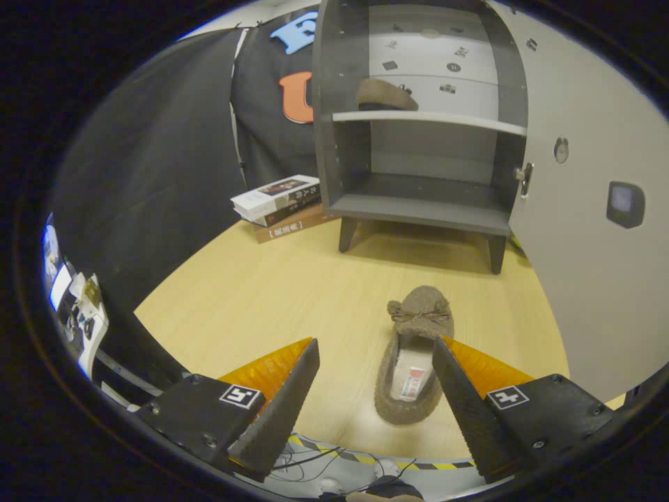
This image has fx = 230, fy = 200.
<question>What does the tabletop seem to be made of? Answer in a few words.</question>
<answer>Pale wood or wood laminate</answer>
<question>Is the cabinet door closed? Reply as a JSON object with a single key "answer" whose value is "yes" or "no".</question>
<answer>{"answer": "no"}</answer>
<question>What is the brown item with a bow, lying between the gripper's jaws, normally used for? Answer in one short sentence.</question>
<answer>It is worn on the foot as a shoe or slipper.</answer>
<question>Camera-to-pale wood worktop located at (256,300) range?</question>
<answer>16.1 inches</answer>
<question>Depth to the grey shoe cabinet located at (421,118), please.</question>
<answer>11.3 inches</answer>
